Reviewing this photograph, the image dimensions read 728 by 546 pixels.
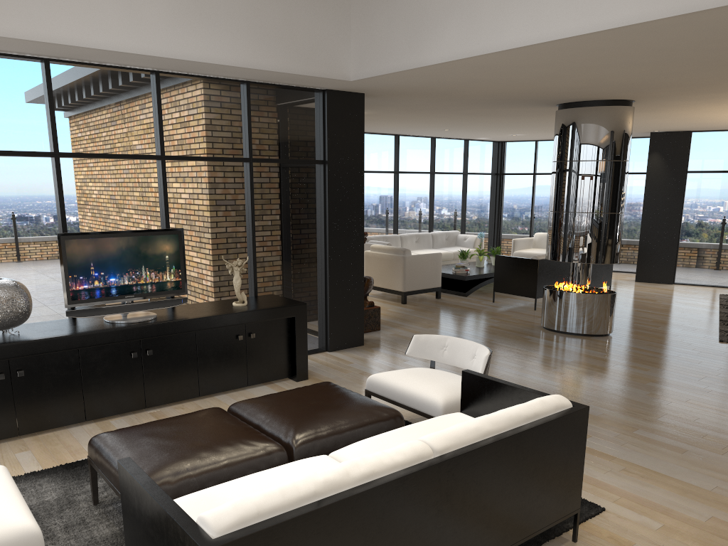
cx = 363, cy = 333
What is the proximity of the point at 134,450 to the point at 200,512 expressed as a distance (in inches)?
34.4

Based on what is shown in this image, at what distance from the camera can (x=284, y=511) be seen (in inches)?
82.2

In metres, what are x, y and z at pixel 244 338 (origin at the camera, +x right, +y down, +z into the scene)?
(-1.05, 0.04, 5.55)

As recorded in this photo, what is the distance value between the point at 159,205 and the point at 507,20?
323 cm

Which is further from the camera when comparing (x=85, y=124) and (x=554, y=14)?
(x=85, y=124)

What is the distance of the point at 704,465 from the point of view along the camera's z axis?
4170mm

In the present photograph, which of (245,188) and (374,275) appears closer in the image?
(245,188)

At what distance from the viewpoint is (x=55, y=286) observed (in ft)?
16.9

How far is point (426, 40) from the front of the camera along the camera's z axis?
5010mm

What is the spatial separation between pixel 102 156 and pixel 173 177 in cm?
64

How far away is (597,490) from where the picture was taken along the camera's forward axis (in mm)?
3824

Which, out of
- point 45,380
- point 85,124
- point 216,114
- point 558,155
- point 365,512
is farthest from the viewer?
point 558,155

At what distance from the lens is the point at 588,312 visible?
760 cm

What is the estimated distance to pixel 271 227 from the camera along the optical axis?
6.31 m

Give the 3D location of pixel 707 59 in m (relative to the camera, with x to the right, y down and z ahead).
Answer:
(2.60, -2.07, 4.75)

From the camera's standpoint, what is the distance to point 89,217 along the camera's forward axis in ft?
17.1

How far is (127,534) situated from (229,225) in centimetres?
397

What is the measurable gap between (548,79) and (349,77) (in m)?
1.81

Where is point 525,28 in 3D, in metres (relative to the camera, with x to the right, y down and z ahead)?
(1.10, -2.09, 4.29)

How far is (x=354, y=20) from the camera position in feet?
18.5

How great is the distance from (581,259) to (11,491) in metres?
6.46

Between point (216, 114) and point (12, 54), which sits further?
point (216, 114)

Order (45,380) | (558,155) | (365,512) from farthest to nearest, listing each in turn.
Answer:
(558,155), (45,380), (365,512)
